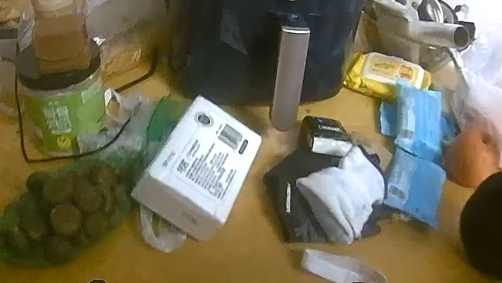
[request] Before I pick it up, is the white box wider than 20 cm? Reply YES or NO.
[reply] NO
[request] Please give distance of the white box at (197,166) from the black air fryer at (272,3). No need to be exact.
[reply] The distance of the white box from the black air fryer is about 20 cm.
